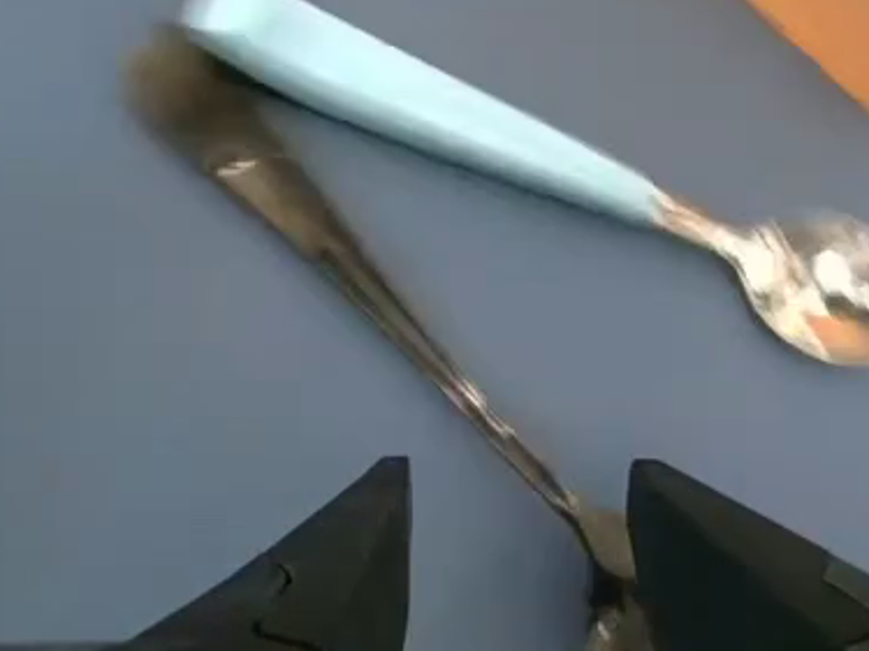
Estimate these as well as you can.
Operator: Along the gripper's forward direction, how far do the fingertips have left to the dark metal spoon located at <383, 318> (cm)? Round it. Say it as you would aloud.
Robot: three centimetres
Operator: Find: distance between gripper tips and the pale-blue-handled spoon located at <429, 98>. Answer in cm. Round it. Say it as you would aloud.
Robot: seven centimetres
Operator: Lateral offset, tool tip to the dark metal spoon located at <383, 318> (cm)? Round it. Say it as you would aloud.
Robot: left two centimetres
